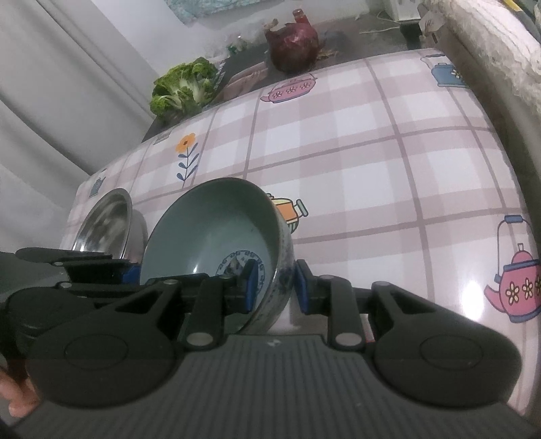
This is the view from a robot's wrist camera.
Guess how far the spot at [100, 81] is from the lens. About 121.1 centimeters
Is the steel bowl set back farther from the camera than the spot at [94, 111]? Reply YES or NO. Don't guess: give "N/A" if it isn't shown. NO
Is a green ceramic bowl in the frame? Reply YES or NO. YES
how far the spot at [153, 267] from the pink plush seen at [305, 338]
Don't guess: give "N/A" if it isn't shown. N/A
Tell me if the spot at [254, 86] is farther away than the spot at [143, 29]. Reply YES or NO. NO
